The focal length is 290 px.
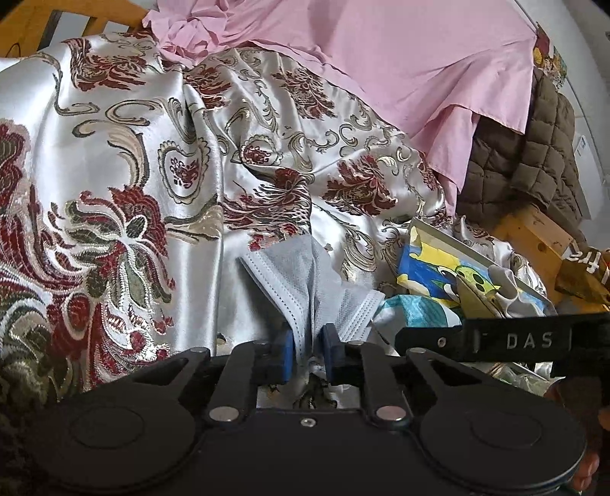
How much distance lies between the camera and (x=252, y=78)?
0.454 m

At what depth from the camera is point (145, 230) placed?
0.399 ft

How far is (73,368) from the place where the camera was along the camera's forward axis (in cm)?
6.5

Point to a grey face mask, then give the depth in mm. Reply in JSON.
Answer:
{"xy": [301, 282], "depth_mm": 160}

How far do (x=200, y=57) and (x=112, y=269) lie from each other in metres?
0.584

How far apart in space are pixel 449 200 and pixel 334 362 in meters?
0.746

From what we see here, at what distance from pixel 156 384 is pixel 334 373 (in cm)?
6.1

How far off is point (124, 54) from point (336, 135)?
0.411 m

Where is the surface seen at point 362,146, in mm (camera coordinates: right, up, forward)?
(109, 236, 538)

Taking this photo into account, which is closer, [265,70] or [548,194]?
[265,70]

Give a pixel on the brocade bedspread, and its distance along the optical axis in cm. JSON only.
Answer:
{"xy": [133, 152], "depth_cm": 13.8}

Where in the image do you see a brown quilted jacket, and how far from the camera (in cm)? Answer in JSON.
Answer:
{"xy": [533, 152], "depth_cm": 58.3}

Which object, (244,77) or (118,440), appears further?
(244,77)

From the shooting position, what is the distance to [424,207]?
1.932 ft

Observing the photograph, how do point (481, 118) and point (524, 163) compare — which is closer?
point (524, 163)

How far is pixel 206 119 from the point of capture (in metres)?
0.237

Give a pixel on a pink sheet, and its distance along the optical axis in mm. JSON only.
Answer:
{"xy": [381, 57], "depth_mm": 768}

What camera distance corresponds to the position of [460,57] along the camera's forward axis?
0.774 metres

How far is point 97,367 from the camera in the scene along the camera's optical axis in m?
0.076

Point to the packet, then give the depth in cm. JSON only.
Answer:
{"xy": [415, 311], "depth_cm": 17.5}

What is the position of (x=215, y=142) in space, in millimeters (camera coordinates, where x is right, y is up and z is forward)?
(-77, 100, 212)

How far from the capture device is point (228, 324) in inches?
5.48
